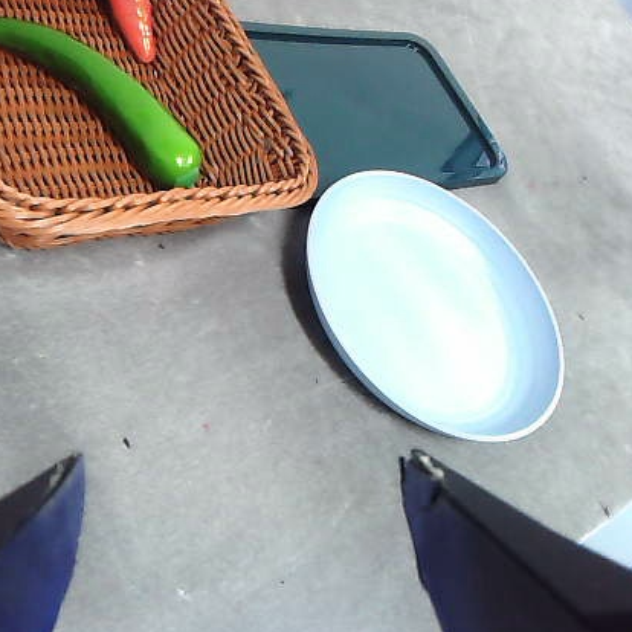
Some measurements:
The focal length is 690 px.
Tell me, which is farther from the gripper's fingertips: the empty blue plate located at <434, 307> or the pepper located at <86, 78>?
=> empty blue plate
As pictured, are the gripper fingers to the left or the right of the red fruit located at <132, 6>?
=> right
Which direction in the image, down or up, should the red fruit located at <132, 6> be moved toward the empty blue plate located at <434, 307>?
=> down
